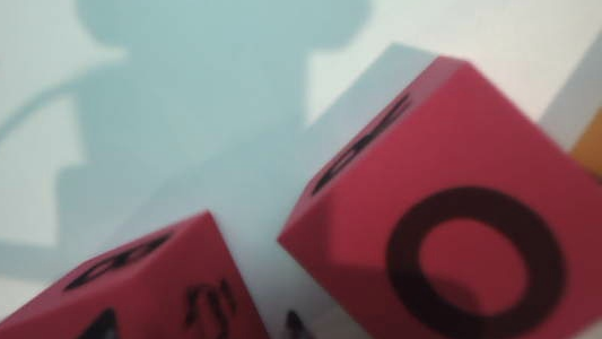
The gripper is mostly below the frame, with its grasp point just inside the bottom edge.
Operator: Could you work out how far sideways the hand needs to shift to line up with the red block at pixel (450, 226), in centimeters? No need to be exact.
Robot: 5 cm right
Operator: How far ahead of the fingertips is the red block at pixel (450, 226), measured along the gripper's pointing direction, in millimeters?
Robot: about 11 mm
